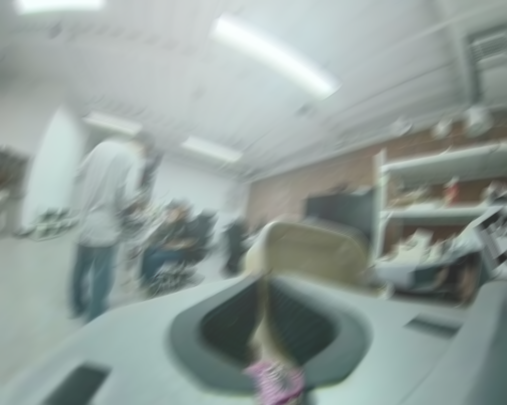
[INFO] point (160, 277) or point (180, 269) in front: Point (160, 277)
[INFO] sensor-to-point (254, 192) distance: 4.94m
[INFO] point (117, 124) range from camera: 2.35m
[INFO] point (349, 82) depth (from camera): 1.44m
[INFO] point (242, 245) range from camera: 2.46m
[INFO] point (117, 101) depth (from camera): 2.35m
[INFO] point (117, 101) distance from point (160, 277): 3.36m
